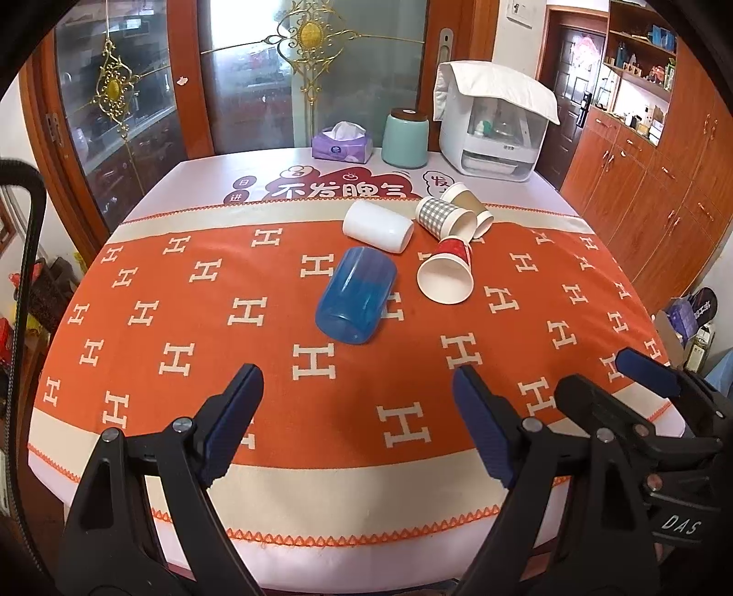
### Which has the larger distance to the camera, the surface at (x=300, y=401) or the surface at (x=320, y=105)? Reply in plain English.
It would be the surface at (x=320, y=105).

### From this vantage point, how far off is the surface at (x=176, y=384) in centimetres? Reply in plain English.
Looks like 26.8 cm.

### Work out how far the surface at (x=536, y=350) is from the camera's viewpoint. (in centimetres) Reply in plain English.
It's 32.2 cm away.

